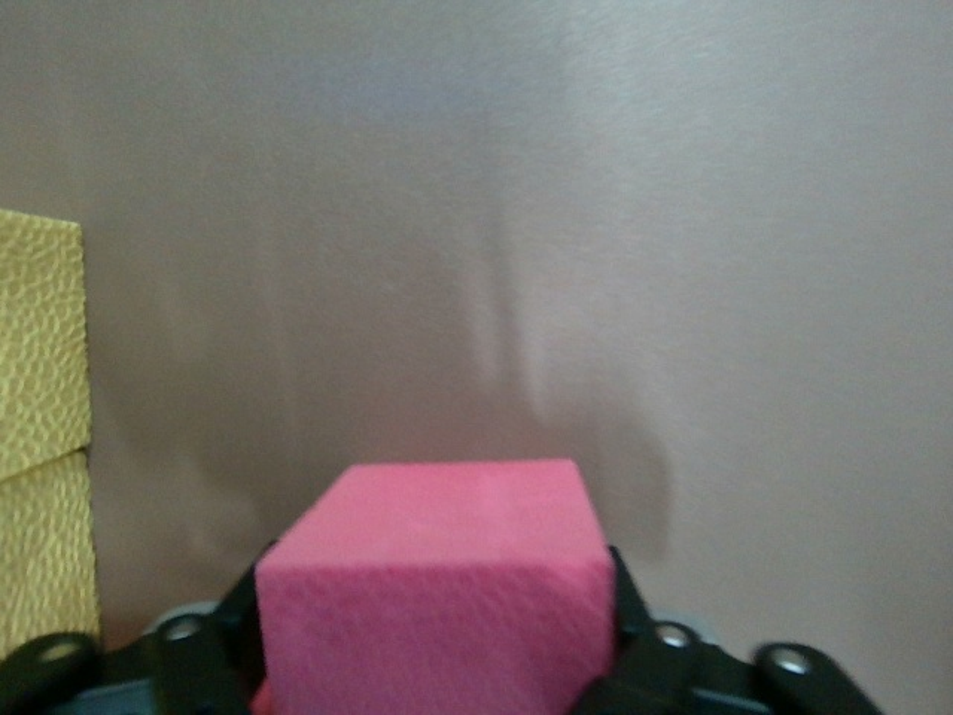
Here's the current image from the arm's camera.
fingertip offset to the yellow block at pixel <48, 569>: left by 9.8cm, up by 1.2cm and back by 2.0cm
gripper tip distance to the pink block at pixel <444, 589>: 6.7cm
